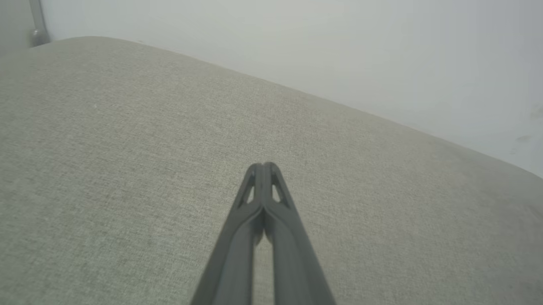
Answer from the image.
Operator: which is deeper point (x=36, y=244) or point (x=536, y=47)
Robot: Point (x=536, y=47).
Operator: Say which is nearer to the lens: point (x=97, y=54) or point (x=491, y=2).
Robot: Point (x=97, y=54).
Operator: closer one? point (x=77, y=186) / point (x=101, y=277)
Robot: Point (x=101, y=277).
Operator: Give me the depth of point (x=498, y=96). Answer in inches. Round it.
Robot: 24 inches.
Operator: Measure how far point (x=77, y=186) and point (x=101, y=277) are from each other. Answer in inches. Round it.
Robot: 3 inches.
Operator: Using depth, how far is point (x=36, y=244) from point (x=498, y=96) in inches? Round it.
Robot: 36 inches.
